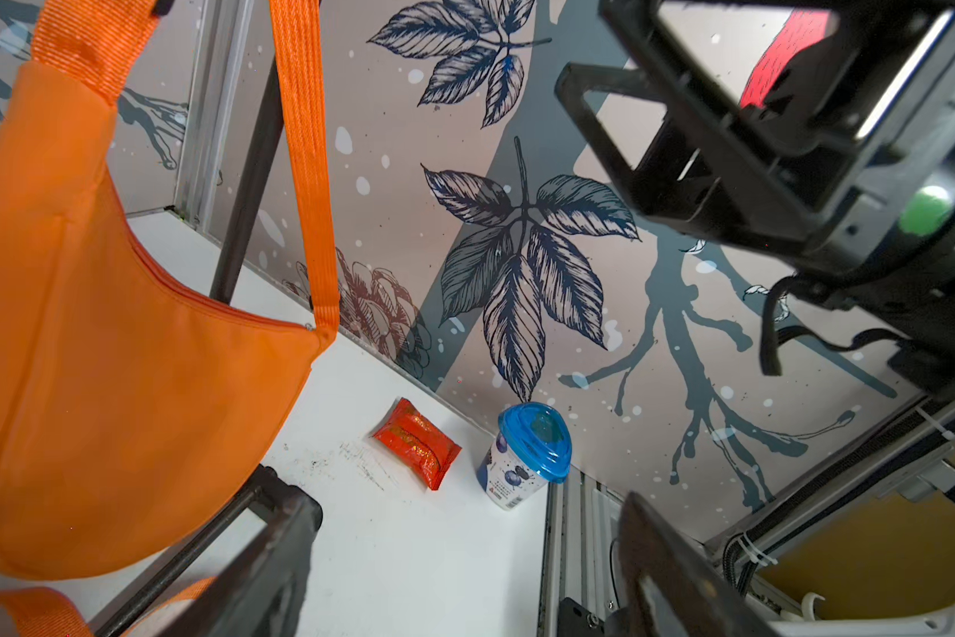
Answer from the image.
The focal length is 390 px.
[request] The orange bag at pixel (32, 448) should sit in the middle of the final image. Trimming is not allowed, only adding canvas: which side, left or right?
[reply] left
[request] To turn away from the strap at pixel (299, 4), should the wrist camera pan left or right?
[reply] right
